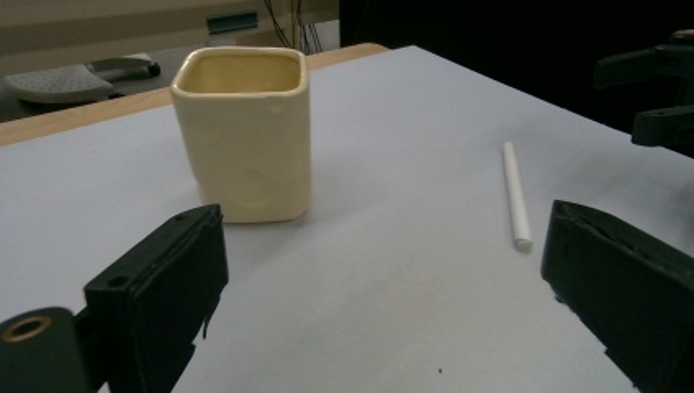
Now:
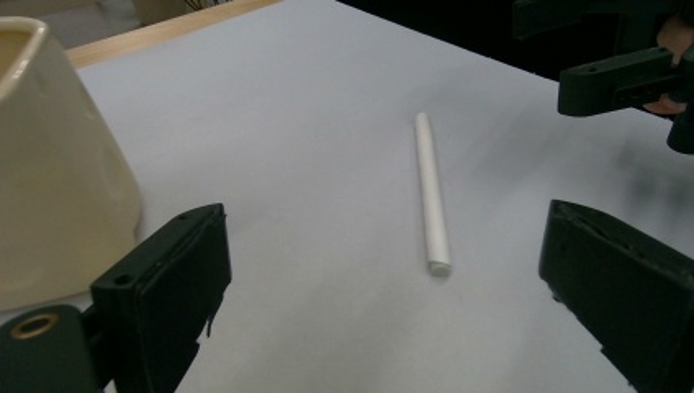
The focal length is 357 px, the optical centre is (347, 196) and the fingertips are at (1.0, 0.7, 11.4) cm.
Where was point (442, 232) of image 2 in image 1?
[526, 220]
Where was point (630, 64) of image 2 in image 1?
[689, 112]
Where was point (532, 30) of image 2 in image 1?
[610, 82]
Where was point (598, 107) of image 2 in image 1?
[664, 140]
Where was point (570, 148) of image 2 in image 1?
[635, 184]
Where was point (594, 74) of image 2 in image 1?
[663, 116]
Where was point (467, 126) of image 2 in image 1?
[545, 158]
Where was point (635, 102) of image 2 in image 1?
[690, 141]
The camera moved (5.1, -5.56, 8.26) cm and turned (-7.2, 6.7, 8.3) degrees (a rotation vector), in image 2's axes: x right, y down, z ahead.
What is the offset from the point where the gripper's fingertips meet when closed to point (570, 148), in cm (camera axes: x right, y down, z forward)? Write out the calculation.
Same point in image 1: (635, 184)
Lens distortion: small
Without the rotation = (635, 184) rotated by (7.2, -6.7, -8.3) degrees = (569, 105)
Shift in y = 105 - 148 = -43 px
Pixels from centre = 105 - 196 = -91 px
Depth = (focal length * move down - pixels from centre * move ahead) / shift = (357 * (-5.56) - (-91) * 8.26) / (-43) = (-1984.92 - (-751.66)) / (-43) = -1233.26 / (-43) = 28.7 cm
Right of the camera ~ 18.2 cm
Down from the camera ~ -3.9 cm
Offset = (right, down, depth) - fingertips = (18.2, -3.9, 28.7) - (1.0, 0.7, 11.4) = (17.2, -4.6, 17.3) cm
Is that point where the fingertips would close? no
